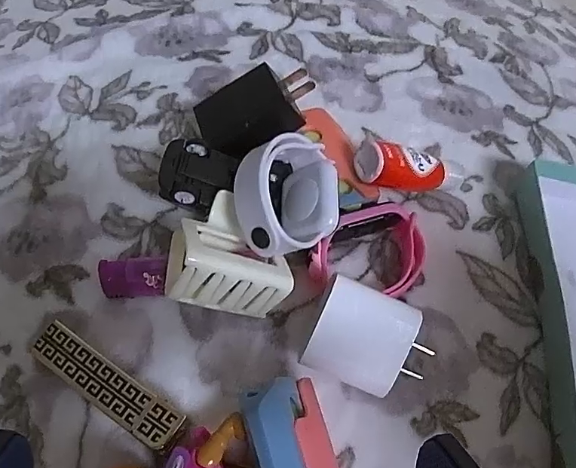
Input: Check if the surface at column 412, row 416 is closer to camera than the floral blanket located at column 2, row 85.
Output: yes
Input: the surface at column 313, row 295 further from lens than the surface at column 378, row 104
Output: no
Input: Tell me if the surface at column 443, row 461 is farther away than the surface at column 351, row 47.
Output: no
